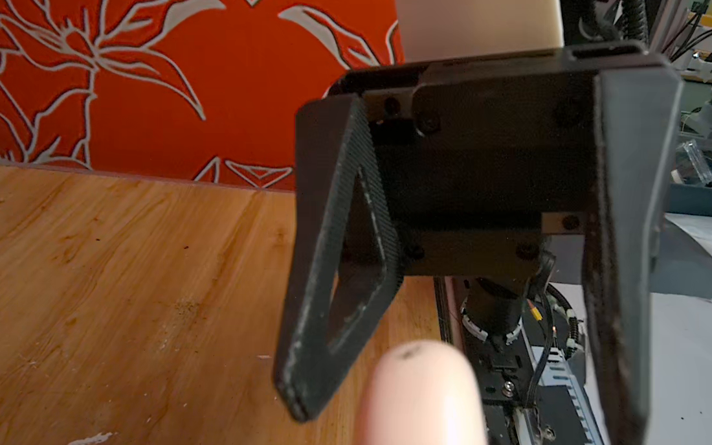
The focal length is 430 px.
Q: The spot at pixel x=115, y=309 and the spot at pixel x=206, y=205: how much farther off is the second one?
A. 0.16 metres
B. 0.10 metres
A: A. 0.16 metres
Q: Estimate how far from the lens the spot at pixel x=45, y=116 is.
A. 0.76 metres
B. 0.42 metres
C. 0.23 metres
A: A. 0.76 metres
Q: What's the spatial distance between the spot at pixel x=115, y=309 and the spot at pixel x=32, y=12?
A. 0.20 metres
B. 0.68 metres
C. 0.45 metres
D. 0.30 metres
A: C. 0.45 metres
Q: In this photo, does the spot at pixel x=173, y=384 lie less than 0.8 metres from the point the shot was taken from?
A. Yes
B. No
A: A. Yes
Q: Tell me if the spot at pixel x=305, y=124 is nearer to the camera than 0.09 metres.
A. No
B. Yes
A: A. No
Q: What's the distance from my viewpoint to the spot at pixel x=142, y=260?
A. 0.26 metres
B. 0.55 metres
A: B. 0.55 metres
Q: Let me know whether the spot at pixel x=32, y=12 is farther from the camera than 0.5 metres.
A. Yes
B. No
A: A. Yes
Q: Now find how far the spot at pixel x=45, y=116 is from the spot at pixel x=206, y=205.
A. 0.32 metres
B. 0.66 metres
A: A. 0.32 metres
